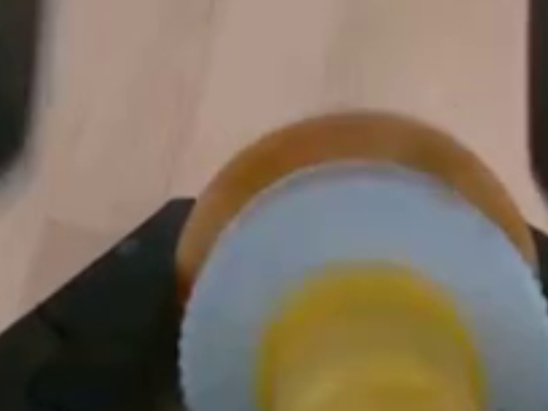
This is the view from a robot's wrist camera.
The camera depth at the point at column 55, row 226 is 335 mm.
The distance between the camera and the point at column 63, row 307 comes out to 79 mm.
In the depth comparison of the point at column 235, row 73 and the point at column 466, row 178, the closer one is the point at column 466, row 178.
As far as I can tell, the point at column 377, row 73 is 348 mm from the camera.
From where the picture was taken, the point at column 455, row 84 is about 347 mm away.
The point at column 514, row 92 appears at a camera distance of 346 mm.
